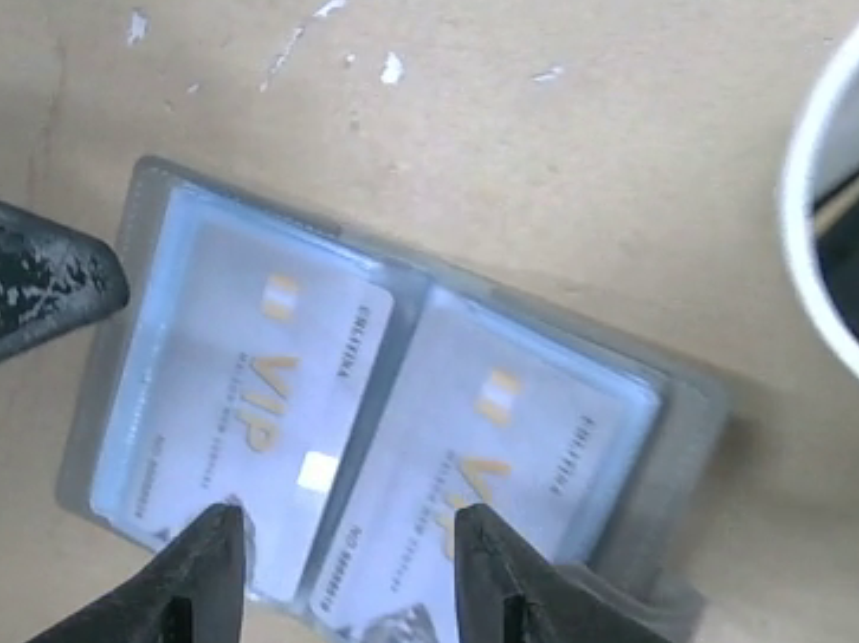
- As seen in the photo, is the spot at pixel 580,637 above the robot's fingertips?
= No
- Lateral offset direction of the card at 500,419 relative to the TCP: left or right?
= right
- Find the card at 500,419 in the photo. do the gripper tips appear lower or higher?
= Lower
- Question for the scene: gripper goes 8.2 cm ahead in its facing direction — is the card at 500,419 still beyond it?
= No
